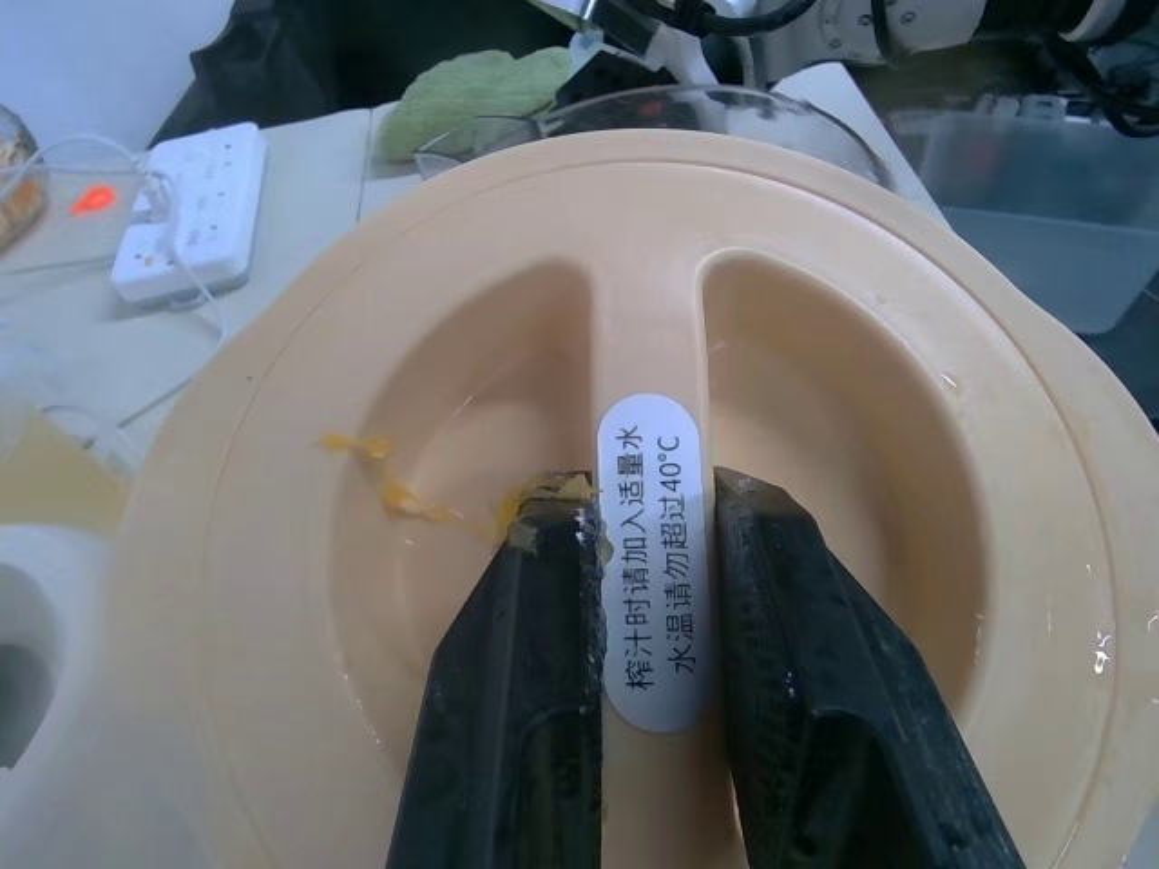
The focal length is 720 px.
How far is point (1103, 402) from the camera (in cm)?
10.2
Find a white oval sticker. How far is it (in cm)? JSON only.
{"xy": [649, 565], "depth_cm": 8.6}
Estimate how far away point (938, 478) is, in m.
0.101
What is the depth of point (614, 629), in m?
0.084
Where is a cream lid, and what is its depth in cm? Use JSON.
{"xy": [871, 451], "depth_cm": 11.1}
